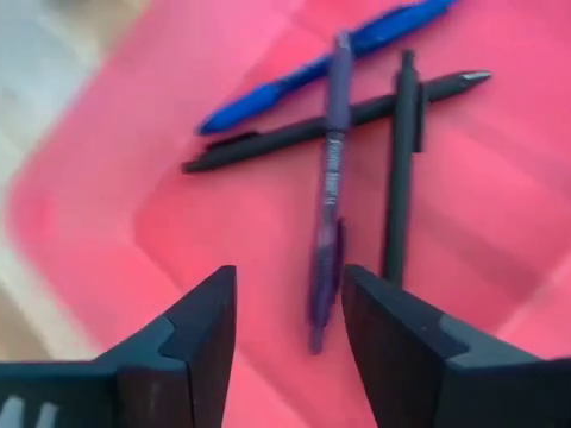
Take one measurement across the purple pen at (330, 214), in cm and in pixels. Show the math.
True span: about 14.2 cm
Edge pixels: (318, 352), (347, 33)
Apparent span = sqrt((347 - 318)^2 + (352 - 33)^2) = 320 px
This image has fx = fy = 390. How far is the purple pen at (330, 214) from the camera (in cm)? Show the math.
Depth = focal length * true span / apparent span = 390 * 14.2 / 320 = 17.3 cm
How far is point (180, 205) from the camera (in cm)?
20.0
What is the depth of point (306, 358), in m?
0.172
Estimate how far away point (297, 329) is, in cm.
17.5
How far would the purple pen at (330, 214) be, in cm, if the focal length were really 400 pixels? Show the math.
Depth = focal length * true span / apparent span = 400 * 14.2 / 320 = 17.8 cm
